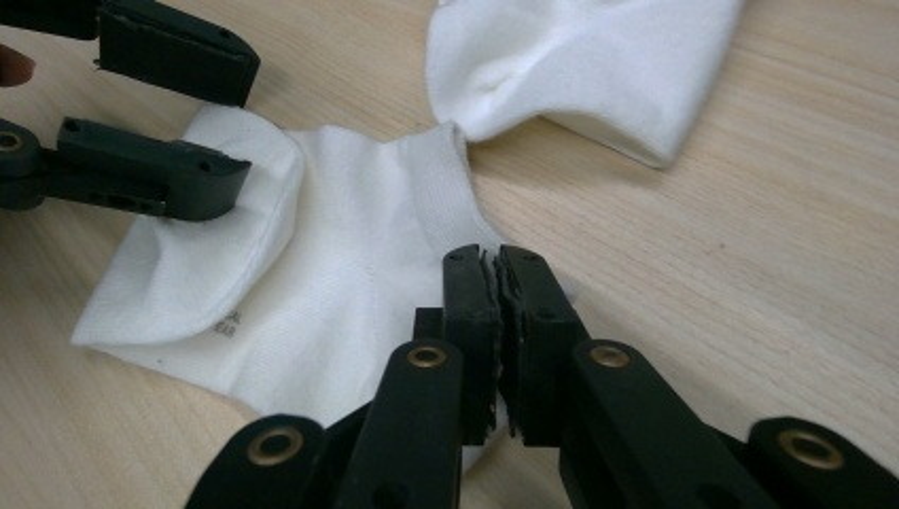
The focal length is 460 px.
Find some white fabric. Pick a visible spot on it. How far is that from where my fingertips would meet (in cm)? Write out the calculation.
Where the fingertips would meet: pixel (485, 281), depth ≈ 11.2 cm
White fabric: pixel (601, 64), depth ≈ 12.0 cm
Forward = object depth − fingertip depth = 12.0 − 11.2 = 0.8 cm
Right of the fingertips ≈ 3.1 cm
Down from the fingertips ≈ -5.6 cm
Distance = √(forward² + right² + down²) = √(0.8² + 3.1² + (-5.6)²) = 6.5 cm
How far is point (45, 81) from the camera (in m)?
0.191
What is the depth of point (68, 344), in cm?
13.6
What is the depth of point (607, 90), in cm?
11.5
